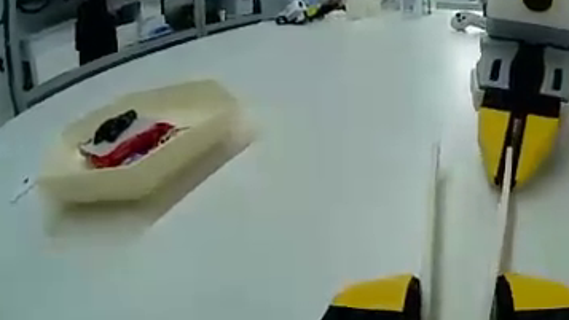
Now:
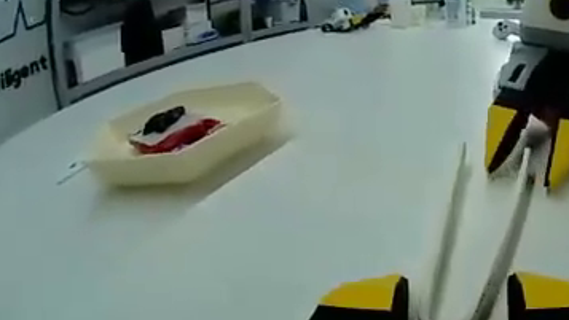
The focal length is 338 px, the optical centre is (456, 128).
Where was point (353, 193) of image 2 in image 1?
[322, 200]
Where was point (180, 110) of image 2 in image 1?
[132, 115]
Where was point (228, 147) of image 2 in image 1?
[185, 154]
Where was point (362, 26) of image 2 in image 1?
[317, 17]
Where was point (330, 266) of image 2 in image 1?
[309, 286]
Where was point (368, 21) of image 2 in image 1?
[323, 12]
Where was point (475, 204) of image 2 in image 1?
[459, 207]
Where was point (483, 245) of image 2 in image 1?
[469, 253]
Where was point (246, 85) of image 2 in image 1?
[202, 83]
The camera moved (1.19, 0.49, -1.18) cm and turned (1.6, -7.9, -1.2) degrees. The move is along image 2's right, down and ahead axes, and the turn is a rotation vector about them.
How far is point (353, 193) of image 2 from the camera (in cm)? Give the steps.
Same point in image 1: (322, 200)
Lens distortion: too large to triangulate
Depth by eye: about 19.5 cm
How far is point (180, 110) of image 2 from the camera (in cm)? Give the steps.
Same point in image 1: (132, 115)
Lens distortion: too large to triangulate
Depth by eye: about 24.0 cm
